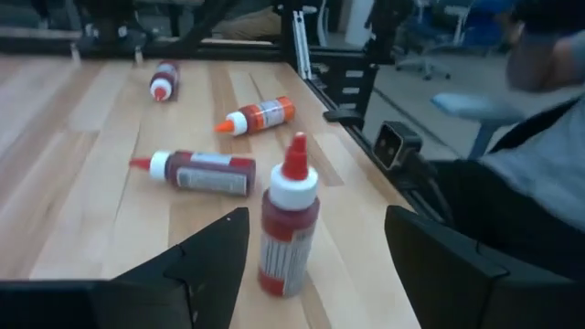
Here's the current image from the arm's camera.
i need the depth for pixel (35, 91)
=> roughly 17.0 in
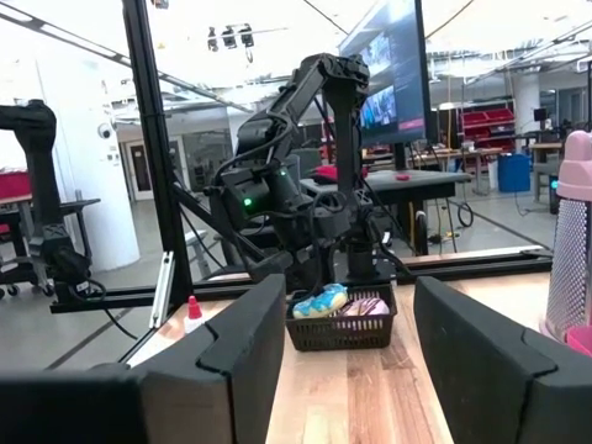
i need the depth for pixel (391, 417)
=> roughly 15.6 in
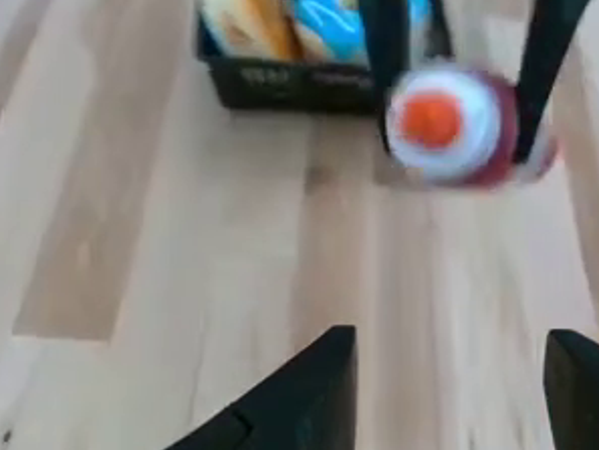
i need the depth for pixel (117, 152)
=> roughly 16.0 in
